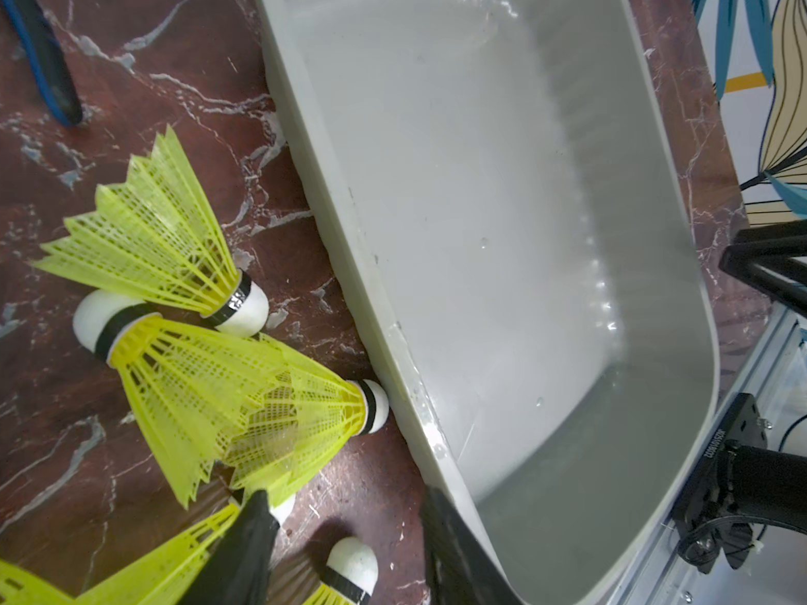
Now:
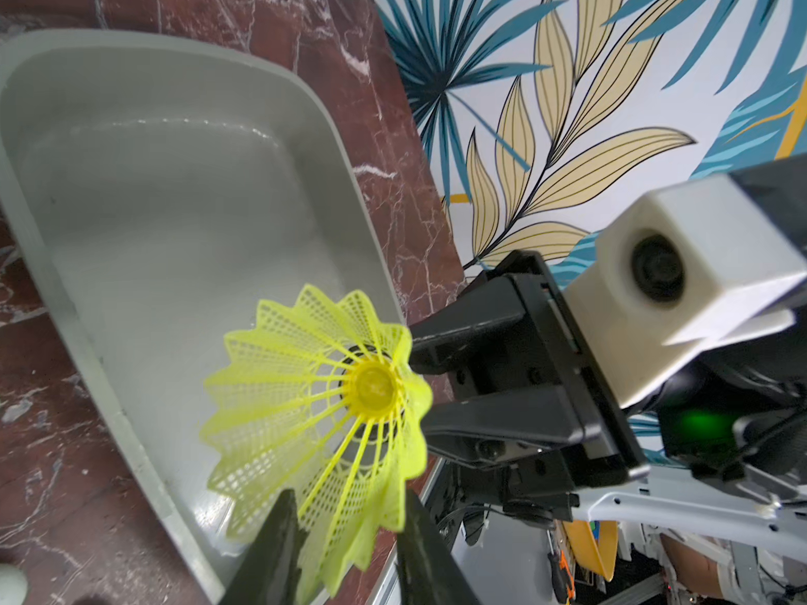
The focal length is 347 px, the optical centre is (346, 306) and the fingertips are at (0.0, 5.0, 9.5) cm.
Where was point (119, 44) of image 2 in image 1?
out of view
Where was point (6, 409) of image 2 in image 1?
[269, 315]
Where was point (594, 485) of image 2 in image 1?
out of view
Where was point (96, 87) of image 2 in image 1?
out of view
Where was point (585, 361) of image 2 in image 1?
out of view
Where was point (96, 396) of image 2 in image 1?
[370, 302]
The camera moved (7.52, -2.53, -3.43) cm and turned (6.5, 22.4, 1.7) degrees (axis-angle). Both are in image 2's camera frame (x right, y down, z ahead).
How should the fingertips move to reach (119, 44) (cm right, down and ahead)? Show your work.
Same point in image 1: out of view, so can't triangulate
Depth ≈ 19.2 cm
Right of the camera ≈ -12.6 cm
Down from the camera ≈ -13.6 cm
From the fingertips = (right, down, depth) − fingertips = (-12.6, -13.6, 19.2) − (0.0, 5.0, 9.5) = (-12.6, -18.6, 9.7) cm
Between the fingers? no
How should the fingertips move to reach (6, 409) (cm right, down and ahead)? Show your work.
Same point in image 1: (269, 315)
Lens distortion: small
Corrected for the turn = (269, 315) rotated by (-6.5, -22.4, -1.7) degrees = (103, 366)
Shift in x = 103 − 6 = 97 px
Pixels from centre = 103 − 346 = -243 px
Depth = (focal length × move right − pixels from centre × move ahead) / shift = (347 × 7.52 − (-243) × (-3.43)) / 97 = (2609.44 − 833.49) / 97 = 1775.95 / 97 = 18.3 cm
Right of the camera ≈ -18.0 cm
Down from the camera ≈ 5.1 cm
From the fingertips = (right, down, depth) − fingertips = (-18.0, 5.1, 18.3) − (0.0, 5.0, 9.5) = (-18.0, 0.1, 8.8) cm
Between the fingers? no
